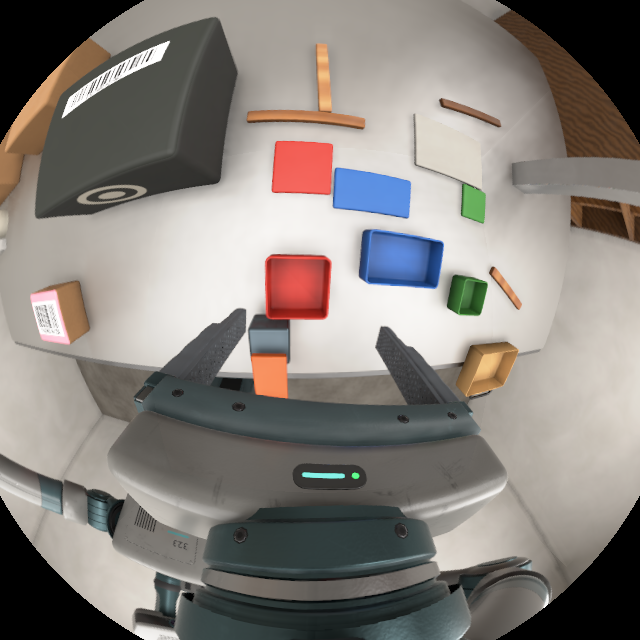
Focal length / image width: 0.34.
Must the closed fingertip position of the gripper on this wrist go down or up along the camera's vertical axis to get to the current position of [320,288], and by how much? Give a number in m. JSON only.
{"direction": "up", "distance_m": 0.058}

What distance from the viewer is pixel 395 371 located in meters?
0.159

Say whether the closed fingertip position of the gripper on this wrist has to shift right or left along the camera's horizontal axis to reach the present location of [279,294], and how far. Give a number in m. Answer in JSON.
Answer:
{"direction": "left", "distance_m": 0.056}

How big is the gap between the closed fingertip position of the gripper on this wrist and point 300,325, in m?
0.157

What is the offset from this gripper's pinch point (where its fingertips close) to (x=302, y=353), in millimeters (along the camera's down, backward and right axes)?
(50, -176, -24)

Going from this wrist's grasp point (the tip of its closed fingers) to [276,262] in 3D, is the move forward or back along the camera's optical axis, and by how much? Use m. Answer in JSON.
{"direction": "forward", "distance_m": 0.109}

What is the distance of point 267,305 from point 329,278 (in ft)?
0.310

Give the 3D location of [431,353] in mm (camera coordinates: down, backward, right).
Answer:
(71, -422, 236)

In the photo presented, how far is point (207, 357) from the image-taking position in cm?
11.7

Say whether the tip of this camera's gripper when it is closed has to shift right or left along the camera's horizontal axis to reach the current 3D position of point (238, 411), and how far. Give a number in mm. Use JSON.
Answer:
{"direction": "left", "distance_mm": 20}

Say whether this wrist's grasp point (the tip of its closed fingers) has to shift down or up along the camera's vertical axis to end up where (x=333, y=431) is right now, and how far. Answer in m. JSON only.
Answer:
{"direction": "down", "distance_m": 0.027}

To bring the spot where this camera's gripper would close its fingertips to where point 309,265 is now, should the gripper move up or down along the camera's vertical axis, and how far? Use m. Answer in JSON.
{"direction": "up", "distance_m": 0.091}

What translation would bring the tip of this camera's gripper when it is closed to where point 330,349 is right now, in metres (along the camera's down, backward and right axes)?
(0.044, -0.179, 0.025)

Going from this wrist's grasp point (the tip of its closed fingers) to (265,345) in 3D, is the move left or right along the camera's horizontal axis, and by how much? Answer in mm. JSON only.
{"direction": "left", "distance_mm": 70}

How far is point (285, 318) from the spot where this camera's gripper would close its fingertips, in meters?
0.114

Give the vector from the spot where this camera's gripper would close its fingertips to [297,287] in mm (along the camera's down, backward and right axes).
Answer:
(-59, -127, -28)

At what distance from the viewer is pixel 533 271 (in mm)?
381

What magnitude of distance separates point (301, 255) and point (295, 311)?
0.288ft

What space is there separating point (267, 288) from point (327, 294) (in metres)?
0.084

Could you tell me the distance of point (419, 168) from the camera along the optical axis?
280 millimetres
